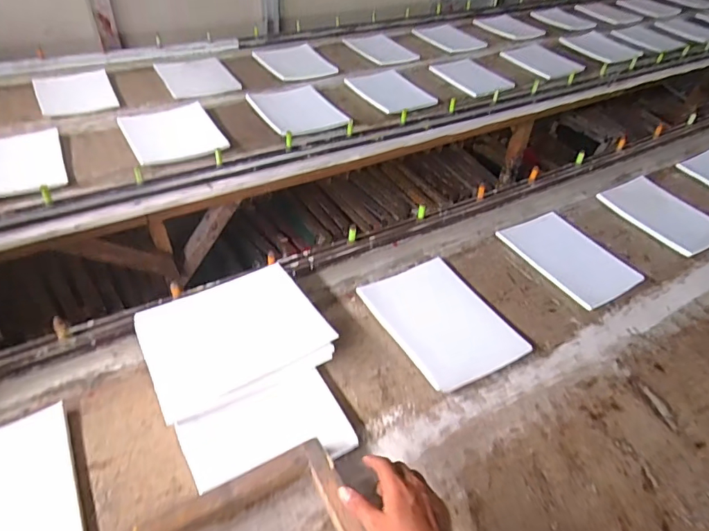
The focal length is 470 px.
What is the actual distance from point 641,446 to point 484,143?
1.528m

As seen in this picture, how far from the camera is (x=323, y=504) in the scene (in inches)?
25.62

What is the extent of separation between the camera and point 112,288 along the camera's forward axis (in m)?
1.372

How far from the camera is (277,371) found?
30.90 inches

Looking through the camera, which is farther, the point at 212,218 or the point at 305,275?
the point at 212,218

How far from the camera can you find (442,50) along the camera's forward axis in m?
1.762

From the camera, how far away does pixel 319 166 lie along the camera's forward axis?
120.4cm

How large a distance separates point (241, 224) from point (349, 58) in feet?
2.266

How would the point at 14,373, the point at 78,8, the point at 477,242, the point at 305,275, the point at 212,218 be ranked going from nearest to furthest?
the point at 14,373 < the point at 305,275 < the point at 477,242 < the point at 212,218 < the point at 78,8

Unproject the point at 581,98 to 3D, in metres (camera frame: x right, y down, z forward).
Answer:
(0.747, -0.548, 1.551)

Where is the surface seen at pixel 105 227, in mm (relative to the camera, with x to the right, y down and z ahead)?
(-559, -85, 1059)

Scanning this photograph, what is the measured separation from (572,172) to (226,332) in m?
0.958

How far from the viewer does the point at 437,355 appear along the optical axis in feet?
2.720

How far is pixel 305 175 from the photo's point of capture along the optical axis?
1.203m

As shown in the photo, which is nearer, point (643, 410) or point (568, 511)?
point (568, 511)

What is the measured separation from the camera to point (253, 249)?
1543 millimetres

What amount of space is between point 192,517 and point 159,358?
27.5 centimetres

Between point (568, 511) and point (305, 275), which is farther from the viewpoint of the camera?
point (305, 275)

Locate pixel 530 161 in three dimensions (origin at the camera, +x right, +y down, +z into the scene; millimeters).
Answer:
(720, -427, 1929)

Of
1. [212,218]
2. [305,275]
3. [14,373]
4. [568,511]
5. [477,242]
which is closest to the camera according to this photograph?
[568,511]

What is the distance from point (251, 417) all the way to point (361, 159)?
2.530ft

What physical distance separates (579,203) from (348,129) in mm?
611

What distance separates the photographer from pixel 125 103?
133.4 cm
